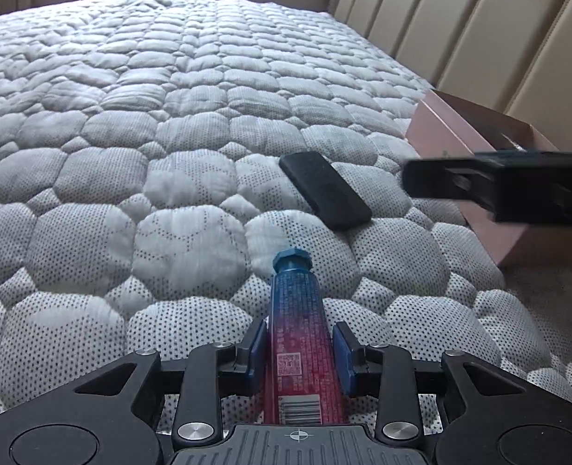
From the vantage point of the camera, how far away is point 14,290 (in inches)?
5.71

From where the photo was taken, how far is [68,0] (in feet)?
4.47

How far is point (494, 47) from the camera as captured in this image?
0.44 metres

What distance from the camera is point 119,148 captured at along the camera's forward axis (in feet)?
0.82

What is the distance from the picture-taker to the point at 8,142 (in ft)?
0.76

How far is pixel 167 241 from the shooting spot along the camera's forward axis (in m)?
0.19

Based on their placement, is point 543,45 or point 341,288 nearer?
point 341,288

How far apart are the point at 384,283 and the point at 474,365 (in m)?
0.13

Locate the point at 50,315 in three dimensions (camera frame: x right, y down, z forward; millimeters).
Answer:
(-118, 40, 141)

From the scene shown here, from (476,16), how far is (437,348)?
1.959 feet

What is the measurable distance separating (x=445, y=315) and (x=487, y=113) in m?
0.29

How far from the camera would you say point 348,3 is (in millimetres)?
968

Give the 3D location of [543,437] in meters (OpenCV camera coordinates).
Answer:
(0.051, 0.041, 0.046)

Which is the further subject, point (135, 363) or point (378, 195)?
point (378, 195)

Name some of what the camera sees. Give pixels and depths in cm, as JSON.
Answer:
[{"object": "black flat case", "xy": [324, 190], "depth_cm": 25.3}, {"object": "pink open box", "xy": [458, 135], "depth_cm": 28.6}, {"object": "blue-and-red tube", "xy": [296, 329], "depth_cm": 13.4}, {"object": "grey quilted mattress", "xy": [134, 148], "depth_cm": 25.9}, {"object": "beige padded headboard", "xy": [529, 41], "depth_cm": 36.8}]

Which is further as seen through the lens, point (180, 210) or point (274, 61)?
point (274, 61)

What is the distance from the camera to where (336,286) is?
19.9 cm

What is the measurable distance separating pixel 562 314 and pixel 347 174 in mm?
227
